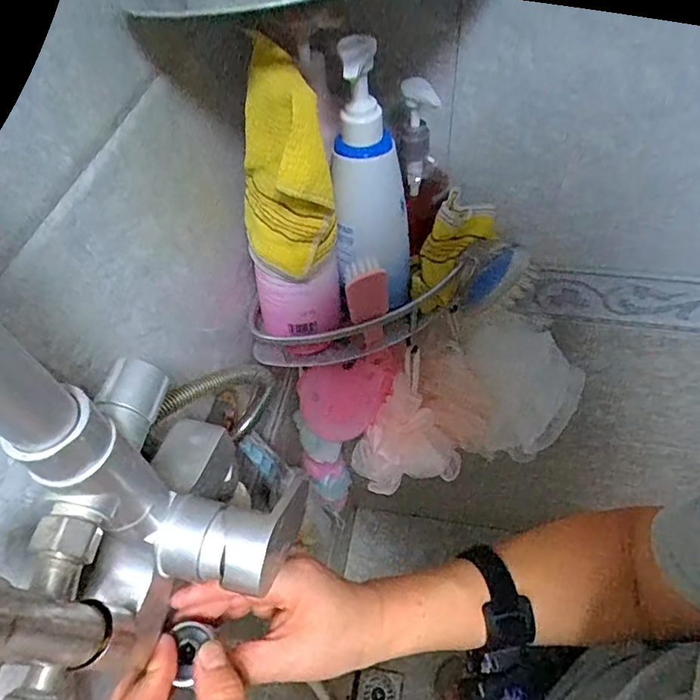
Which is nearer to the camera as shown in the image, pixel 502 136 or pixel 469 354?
pixel 502 136

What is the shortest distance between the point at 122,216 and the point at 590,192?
0.393m

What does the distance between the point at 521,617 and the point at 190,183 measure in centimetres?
37.9

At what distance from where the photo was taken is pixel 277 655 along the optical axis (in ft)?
0.998

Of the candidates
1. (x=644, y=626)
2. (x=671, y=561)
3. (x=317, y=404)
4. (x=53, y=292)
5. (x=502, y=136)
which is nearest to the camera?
(x=53, y=292)

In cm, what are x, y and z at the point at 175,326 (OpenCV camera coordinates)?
(-11.9, -1.6, 34.4)

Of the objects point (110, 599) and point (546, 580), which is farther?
point (546, 580)

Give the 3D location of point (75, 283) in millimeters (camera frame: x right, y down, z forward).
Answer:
(-134, -33, 247)

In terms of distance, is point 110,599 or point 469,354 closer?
point 110,599

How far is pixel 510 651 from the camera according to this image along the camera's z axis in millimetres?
357

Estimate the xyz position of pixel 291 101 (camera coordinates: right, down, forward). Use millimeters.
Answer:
(-33, -141, 287)

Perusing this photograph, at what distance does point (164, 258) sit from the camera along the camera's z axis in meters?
0.322

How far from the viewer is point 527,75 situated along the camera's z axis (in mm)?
352

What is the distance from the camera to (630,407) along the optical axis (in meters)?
0.725

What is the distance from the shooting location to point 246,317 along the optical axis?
0.449m

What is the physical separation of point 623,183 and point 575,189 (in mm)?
38

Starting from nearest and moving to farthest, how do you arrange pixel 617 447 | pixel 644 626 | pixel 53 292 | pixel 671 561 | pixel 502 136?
pixel 53 292
pixel 671 561
pixel 644 626
pixel 502 136
pixel 617 447

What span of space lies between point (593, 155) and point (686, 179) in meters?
0.094

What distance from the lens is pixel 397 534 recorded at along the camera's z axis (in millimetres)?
1247

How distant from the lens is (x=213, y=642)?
0.281 meters

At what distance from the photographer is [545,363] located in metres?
0.524

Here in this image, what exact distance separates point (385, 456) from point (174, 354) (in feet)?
0.796

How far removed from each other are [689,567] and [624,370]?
1.334ft
